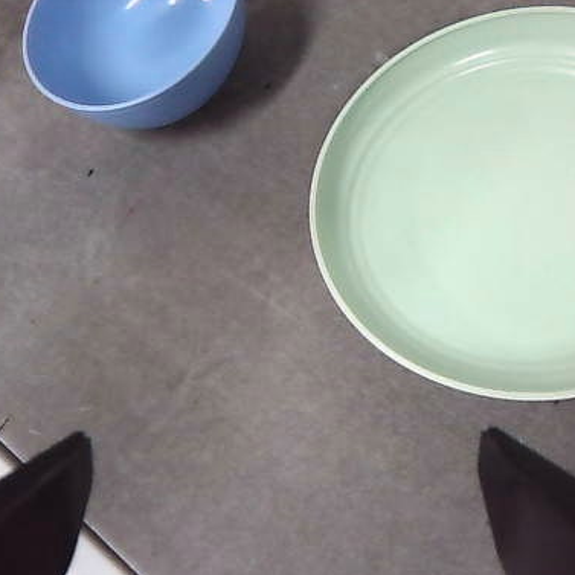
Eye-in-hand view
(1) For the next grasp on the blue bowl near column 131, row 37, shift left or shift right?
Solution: left
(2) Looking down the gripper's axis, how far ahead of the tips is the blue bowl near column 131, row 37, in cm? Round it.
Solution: about 37 cm
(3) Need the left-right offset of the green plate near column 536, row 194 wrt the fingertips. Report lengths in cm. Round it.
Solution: 12 cm to the right
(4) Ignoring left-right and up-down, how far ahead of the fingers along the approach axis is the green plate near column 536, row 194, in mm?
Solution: about 225 mm
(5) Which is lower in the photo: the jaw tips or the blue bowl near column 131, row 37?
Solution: the jaw tips
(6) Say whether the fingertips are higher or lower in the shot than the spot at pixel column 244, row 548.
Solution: higher
